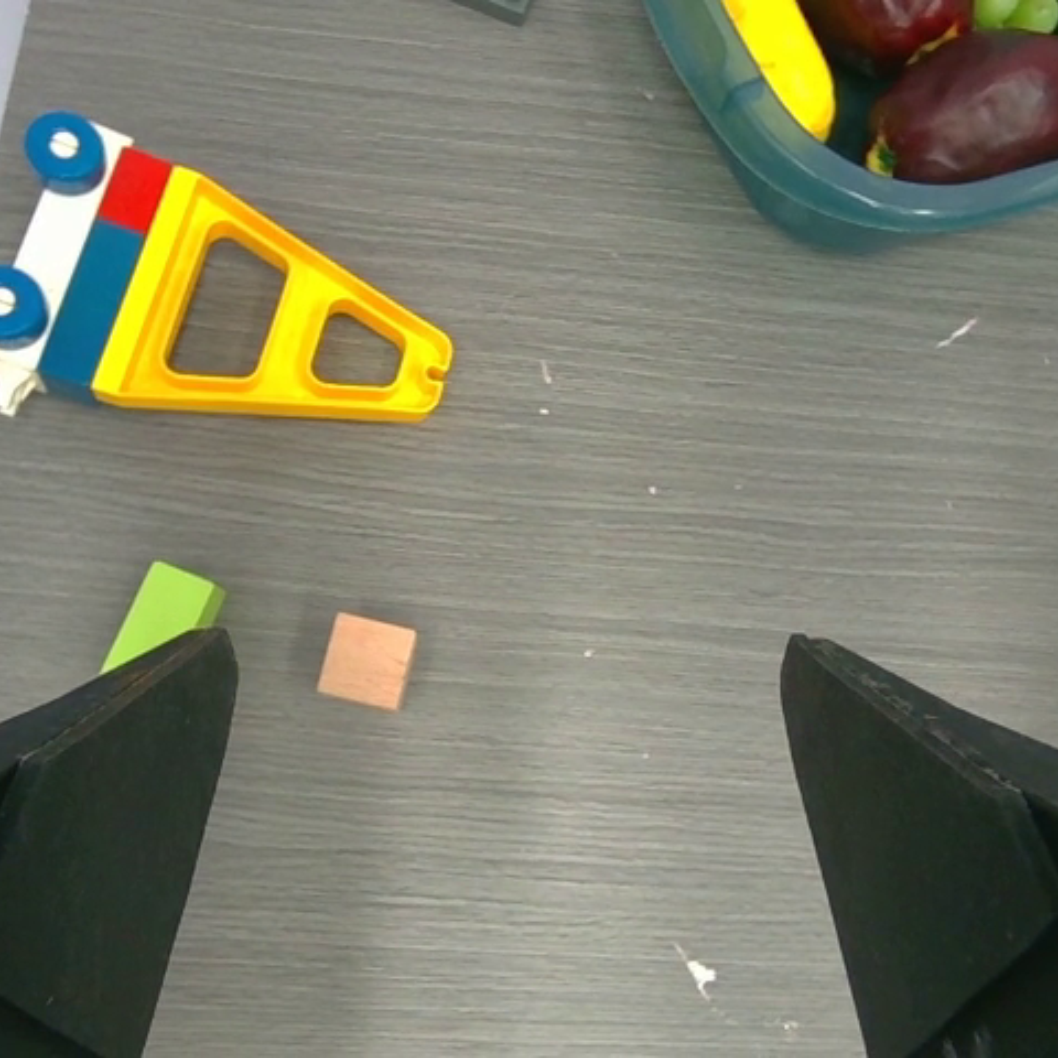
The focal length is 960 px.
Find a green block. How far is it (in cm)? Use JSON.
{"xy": [175, 605], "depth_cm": 34.8}
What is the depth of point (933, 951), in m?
0.096
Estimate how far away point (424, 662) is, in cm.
37.6
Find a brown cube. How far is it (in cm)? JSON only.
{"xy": [369, 644], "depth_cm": 34.6}
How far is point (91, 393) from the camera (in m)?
0.352
